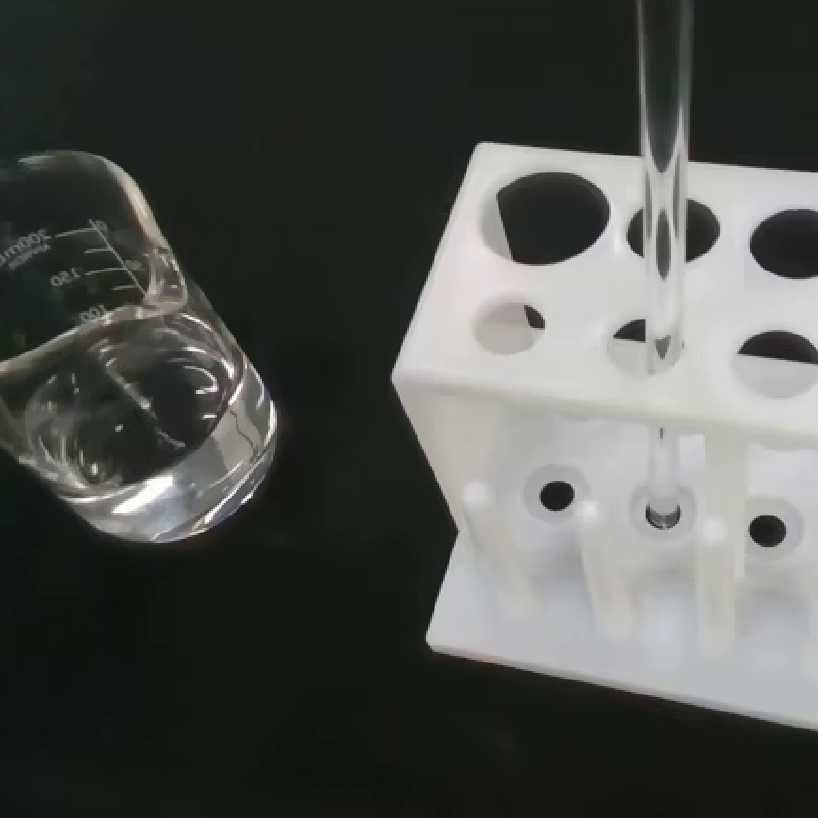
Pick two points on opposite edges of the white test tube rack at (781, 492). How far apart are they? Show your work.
Real span ≈ 13.3 cm
Edges: (762, 717), (810, 173)
Span in the image = √((810 - 762)² + (717 - 173)²) = 546 px
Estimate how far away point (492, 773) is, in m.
0.29
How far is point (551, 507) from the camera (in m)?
0.33
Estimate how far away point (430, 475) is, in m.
0.34
